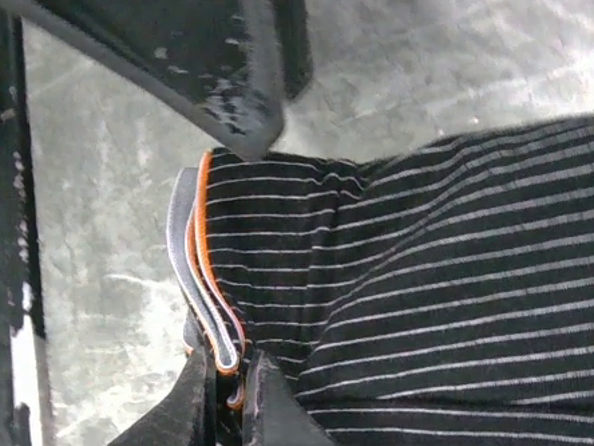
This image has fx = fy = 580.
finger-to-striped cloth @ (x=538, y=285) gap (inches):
3
